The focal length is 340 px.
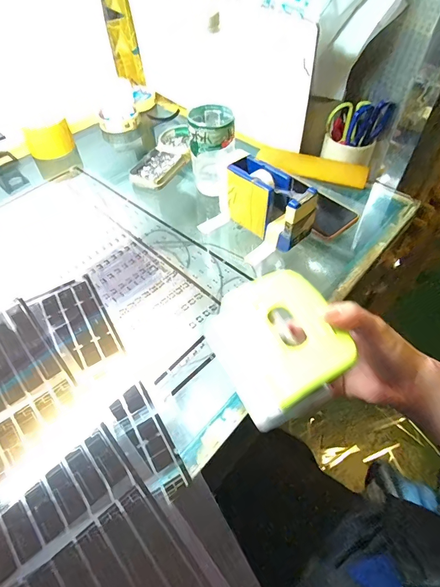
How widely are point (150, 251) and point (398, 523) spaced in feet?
1.501

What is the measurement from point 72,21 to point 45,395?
73.8 cm

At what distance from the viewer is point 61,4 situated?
2.179ft

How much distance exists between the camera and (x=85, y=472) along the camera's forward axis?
29.9 centimetres

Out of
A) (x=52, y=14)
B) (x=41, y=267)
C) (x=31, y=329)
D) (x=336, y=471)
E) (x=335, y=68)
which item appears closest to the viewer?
(x=31, y=329)

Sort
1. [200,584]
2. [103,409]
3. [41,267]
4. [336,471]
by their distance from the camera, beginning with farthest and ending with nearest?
[336,471], [41,267], [103,409], [200,584]

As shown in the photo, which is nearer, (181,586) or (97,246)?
(181,586)

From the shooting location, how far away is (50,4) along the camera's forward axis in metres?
0.668

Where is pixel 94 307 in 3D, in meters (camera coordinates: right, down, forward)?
(-0.149, 0.017, 0.408)

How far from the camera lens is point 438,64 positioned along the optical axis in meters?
0.422

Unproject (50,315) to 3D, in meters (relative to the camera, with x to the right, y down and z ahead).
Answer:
(-0.199, 0.026, 0.403)

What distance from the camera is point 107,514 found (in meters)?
0.281

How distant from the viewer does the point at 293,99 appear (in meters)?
0.553

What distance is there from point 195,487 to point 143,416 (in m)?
0.079

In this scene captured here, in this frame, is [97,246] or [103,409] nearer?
[103,409]

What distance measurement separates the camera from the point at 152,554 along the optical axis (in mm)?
266

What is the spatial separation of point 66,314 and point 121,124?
0.453 metres

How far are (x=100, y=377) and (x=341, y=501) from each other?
0.399m

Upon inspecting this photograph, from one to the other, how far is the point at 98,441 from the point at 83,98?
2.216 ft

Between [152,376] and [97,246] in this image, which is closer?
[152,376]

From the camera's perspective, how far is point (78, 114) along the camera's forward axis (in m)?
0.690

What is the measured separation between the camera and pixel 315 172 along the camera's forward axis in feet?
2.008

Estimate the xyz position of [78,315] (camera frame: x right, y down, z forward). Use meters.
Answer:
(-0.166, 0.026, 0.402)
